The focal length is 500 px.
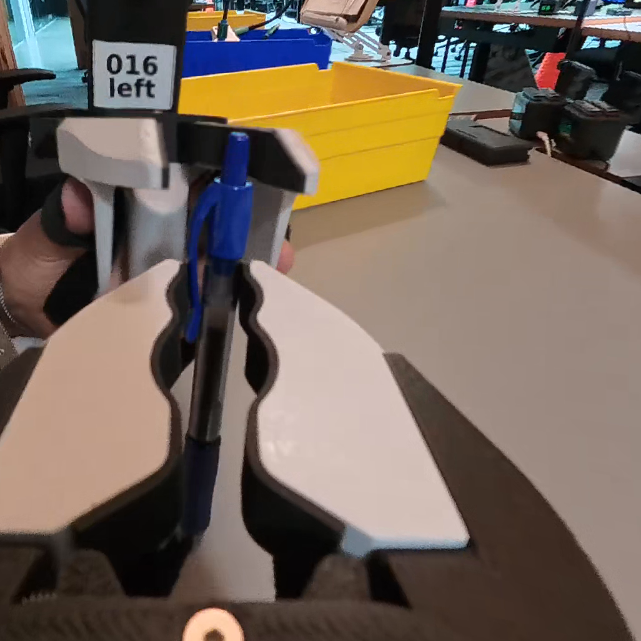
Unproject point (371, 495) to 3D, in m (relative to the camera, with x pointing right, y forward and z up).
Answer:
(0.006, 0.074, -0.024)

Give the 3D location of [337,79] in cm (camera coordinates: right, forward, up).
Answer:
(1.4, 67.4, 32.6)

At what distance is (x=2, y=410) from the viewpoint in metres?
0.073

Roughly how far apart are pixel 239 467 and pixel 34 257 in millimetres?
149

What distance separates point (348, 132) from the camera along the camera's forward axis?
48.8 cm

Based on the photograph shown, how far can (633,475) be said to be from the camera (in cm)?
28.0

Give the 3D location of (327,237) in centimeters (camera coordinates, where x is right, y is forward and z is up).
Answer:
(0.0, 46.7, 7.9)

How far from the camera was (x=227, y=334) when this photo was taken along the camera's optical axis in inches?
5.30

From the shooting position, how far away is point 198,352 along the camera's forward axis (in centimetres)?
13.5

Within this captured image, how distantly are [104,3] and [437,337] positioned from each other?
274 mm

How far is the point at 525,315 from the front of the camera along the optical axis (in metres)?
0.389

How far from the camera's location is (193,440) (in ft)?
0.484

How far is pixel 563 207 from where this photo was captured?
21.90 inches

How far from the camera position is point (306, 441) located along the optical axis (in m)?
0.080
